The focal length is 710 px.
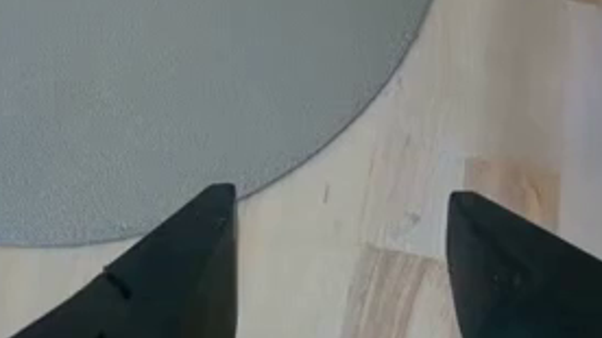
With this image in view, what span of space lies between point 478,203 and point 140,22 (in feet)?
0.865

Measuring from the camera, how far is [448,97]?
33.2cm

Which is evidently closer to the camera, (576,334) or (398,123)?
(576,334)

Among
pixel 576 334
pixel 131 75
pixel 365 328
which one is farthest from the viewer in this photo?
pixel 131 75

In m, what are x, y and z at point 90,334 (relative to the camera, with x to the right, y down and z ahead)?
(-0.019, 0.015, 0.064)

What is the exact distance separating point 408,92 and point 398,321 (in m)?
0.104

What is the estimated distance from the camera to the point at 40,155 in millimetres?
312

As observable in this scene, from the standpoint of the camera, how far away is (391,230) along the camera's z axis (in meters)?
0.312

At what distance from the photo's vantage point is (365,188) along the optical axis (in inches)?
12.47

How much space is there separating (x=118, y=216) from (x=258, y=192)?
6.1cm

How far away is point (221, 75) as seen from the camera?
32.8 centimetres

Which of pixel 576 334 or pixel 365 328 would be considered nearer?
pixel 576 334

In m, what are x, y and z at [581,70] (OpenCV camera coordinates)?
(0.135, -0.048, 0.339)

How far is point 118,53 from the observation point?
32.8 centimetres

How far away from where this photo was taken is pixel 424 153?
323 millimetres

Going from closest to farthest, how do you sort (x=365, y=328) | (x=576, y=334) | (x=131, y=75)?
1. (x=576, y=334)
2. (x=365, y=328)
3. (x=131, y=75)

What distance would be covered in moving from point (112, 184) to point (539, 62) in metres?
0.209

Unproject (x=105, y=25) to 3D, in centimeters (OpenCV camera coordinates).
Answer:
(-9.4, -6.9, 33.2)

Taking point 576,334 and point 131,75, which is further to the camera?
point 131,75

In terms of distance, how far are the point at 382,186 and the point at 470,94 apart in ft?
0.205

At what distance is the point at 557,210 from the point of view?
0.319 metres

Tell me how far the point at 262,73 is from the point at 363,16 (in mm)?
58

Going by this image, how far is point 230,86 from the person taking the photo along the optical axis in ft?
1.072
